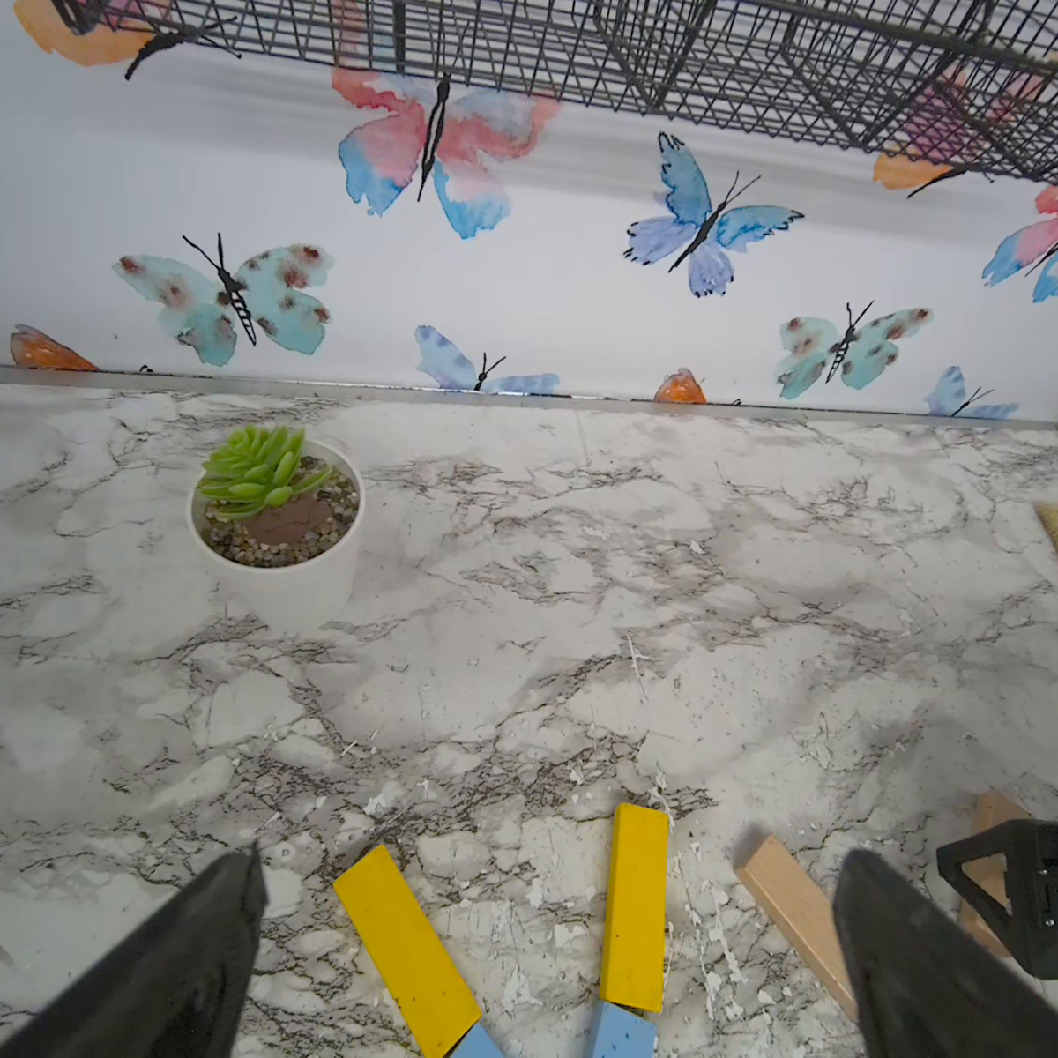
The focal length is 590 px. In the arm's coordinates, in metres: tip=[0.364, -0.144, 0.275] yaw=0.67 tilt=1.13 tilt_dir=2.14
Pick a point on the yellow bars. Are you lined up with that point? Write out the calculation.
Yellow bars: at (404, 945)
Going straight down, the gripper lands at: (432, 973)
Error right in the image: about -0.015 m
Error up in the image: about 0.010 m
Image right, in the arm's axes = (cos(yaw), sin(yaw)) = (cos(0.67), sin(0.67)) = (0.784, 0.621)
Image up, in the arm's axes = (-sin(yaw), cos(yaw)) = (-0.621, 0.784)
Move = error right * image right + error up * image up = -0.015 * (0.784, 0.621) + 0.010 * (-0.621, 0.784) = (-0.018, -0.001) m
Target = tip + move = (0.364, -0.144) + (-0.018, -0.001) = (0.346, -0.145) m
Length of the move = sqrt((-0.018)^2 + (-0.001)^2) = 0.018 m
Lined up (within 0.02 m)? 0.018 < 0.02, so yes
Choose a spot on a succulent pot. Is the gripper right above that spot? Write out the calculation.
Succulent pot: at (279, 523)
Going straight down, the gripper lands at: (432, 973)
Error right in the image: about -0.106 m
Error up in the image: about 0.186 m
Image right, in the arm's axes = (cos(yaw), sin(yaw)) = (cos(0.67), sin(0.67)) = (0.784, 0.621)
Image up, in the arm's axes = (-sin(yaw), cos(yaw)) = (-0.621, 0.784)
Move = error right * image right + error up * image up = -0.106 * (0.784, 0.621) + 0.186 * (-0.621, 0.784) = (-0.199, 0.080) m
Target = tip + move = (0.364, -0.144) + (-0.199, 0.080) = (0.165, -0.064) m
Length of the move = sqrt((-0.199)^2 + 0.080^2) = 0.214 m
Lined up (within 0.02 m)? 0.214 >= 0.02, so no
